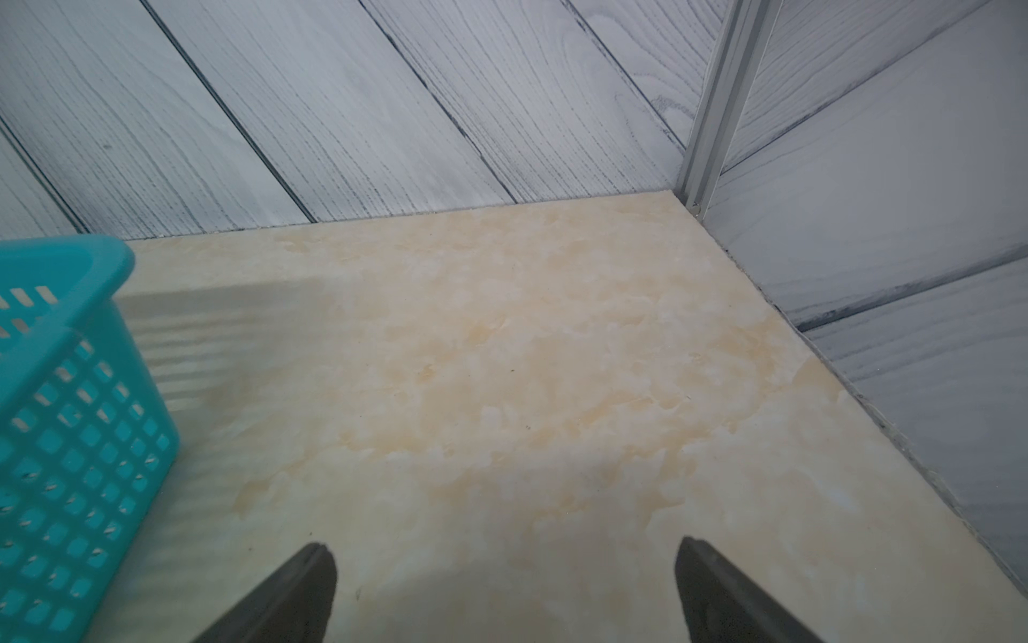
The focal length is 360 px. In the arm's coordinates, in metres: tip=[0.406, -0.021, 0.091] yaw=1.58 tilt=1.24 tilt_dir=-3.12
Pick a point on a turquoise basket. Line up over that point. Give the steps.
Turquoise basket: at (87, 430)
Where the gripper would land: (515, 612)
Error right in the image ≈ -0.173 m
Error up in the image ≈ 0.046 m
Image right, in the arm's axes = (cos(yaw), sin(yaw)) = (cos(1.58), sin(1.58)) = (-0.009, 1.000)
Image up, in the arm's axes = (-sin(yaw), cos(yaw)) = (-1.000, -0.009)
Move = error right × image right + error up × image up = -0.173 × (-0.009, 1.000) + 0.046 × (-1.000, -0.009) = (-0.044, -0.173) m
Goal = tip + move = (0.406, -0.021) + (-0.044, -0.173) = (0.362, -0.194) m
Distance to move = √((-0.044)² + (-0.173)²) = 0.179 m
Lined up already (within 0.02 m)? 0.179 ≥ 0.02, so no
